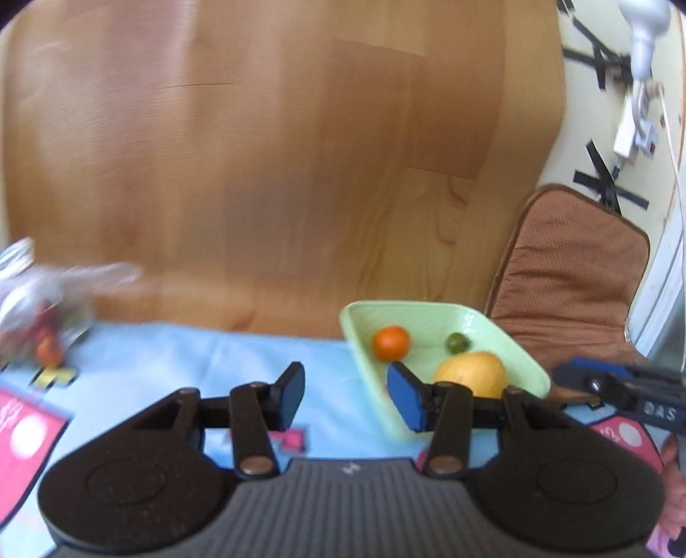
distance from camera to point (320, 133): 282 millimeters
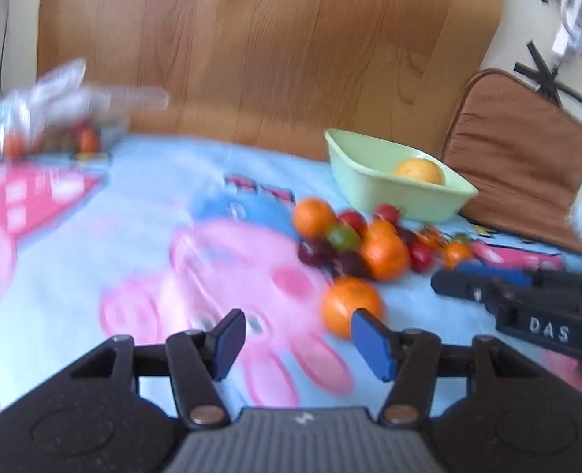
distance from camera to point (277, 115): 492 millimeters
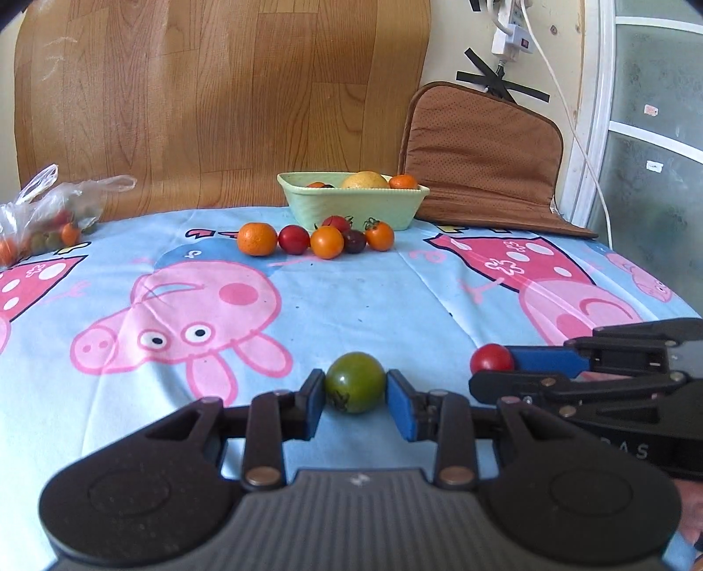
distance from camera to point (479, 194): 571 millimeters
